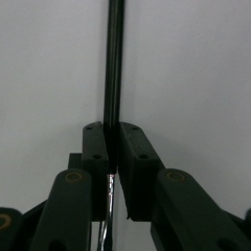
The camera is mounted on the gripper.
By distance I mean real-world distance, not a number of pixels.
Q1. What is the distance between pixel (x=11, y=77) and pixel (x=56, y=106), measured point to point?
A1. ~2.5 cm

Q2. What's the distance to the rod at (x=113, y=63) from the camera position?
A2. 10.4 cm from the camera.

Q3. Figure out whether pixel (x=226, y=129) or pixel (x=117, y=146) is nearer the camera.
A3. It's pixel (x=117, y=146).

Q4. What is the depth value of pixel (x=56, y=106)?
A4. It's about 10.5 cm away.

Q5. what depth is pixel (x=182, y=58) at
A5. About 11.0 cm from the camera.

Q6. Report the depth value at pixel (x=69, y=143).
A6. Approximately 10.9 cm.

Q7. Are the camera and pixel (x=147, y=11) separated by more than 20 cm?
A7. No

